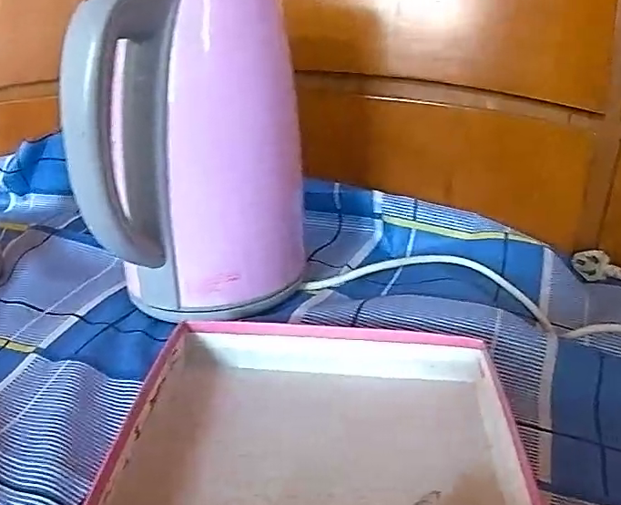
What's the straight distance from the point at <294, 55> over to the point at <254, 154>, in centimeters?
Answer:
21.6 cm.
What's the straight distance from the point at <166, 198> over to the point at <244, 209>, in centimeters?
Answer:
5.3 cm.
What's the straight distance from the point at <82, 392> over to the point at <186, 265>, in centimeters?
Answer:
10.7 cm.
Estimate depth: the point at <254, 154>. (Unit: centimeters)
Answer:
36.3 cm.
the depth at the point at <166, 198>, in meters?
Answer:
0.348 m.
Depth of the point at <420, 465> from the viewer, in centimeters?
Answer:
25.9 cm.
